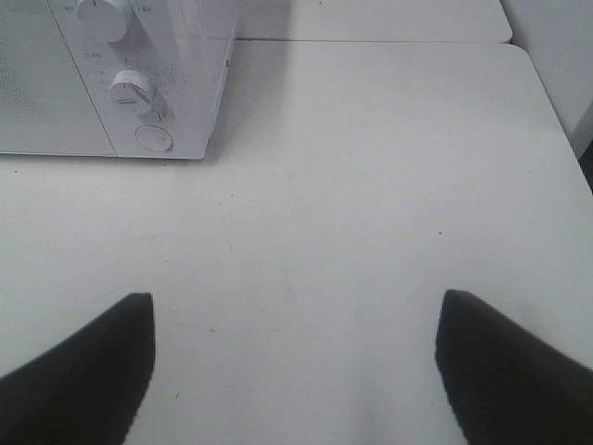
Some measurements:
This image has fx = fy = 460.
Operator: which way do i move the gripper sideways to get away from the round dial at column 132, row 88?
Robot: Right
Operator: What lateral direction in this image must the round button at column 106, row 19 travel to become aligned with the gripper?
Robot: Right
Operator: To get the round dial onto the round button, is the required image direction down or up?
Robot: Up
